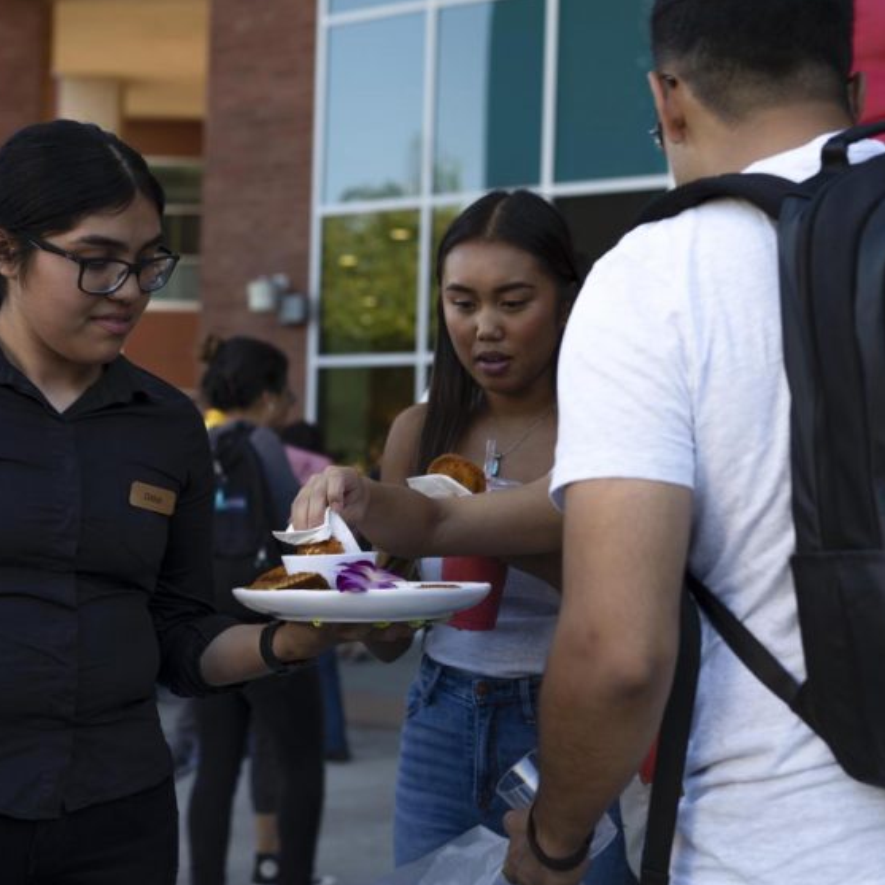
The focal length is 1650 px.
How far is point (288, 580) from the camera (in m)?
2.39
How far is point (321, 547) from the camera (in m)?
2.42
